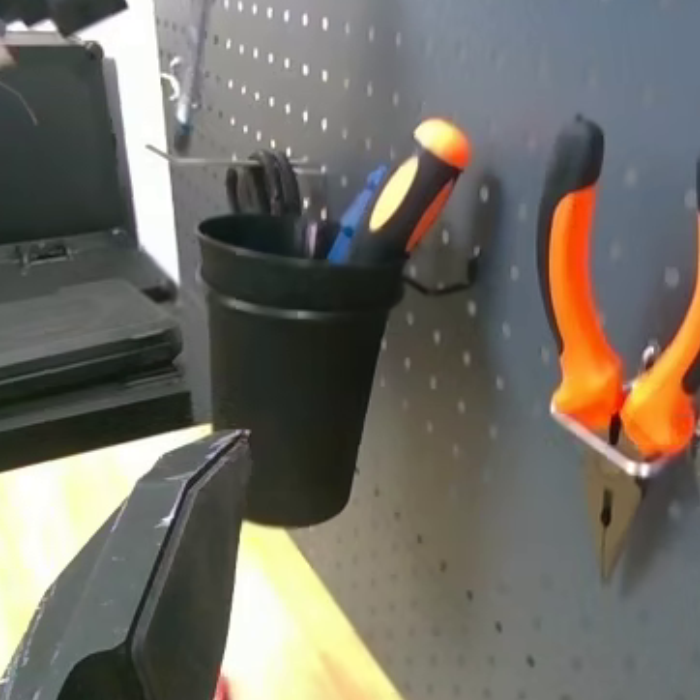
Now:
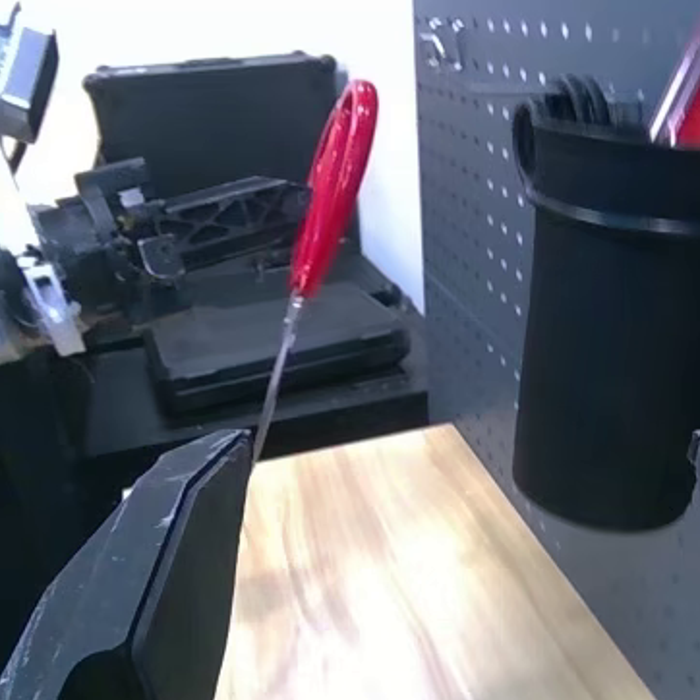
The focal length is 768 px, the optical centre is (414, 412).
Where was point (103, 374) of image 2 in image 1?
out of view
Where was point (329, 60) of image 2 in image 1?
[95, 47]
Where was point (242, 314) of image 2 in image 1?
[3, 313]
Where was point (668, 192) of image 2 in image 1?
[286, 290]
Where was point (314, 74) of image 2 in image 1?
[79, 60]
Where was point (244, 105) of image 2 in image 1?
out of view
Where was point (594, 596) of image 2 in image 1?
[324, 571]
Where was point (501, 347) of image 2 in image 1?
hidden
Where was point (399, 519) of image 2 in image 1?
hidden
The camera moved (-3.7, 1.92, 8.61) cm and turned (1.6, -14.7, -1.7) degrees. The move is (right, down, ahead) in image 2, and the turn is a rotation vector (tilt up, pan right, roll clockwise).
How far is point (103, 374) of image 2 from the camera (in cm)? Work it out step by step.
In image 1: out of view, so can't triangulate
Depth by eye ≈ 106.5 cm
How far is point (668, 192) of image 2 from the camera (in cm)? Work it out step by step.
In image 1: (286, 290)
Lens distortion: small
Corrected for the turn = (286, 290) rotated by (-1.6, 14.7, 1.7) degrees = (488, 312)
Parallax in x = 488 − 668 = -180 px
Pixels from centre = 488 − 414 = 74 px
Depth = (focal length × move right − pixels from centre × move ahead) ÷ parallax = (768 × (-3.7) − 74 × 8.61) ÷ (-180) = (-2841.6 − 637.14) ÷ (-180) = -3478.74 ÷ (-180) = 19.3 cm
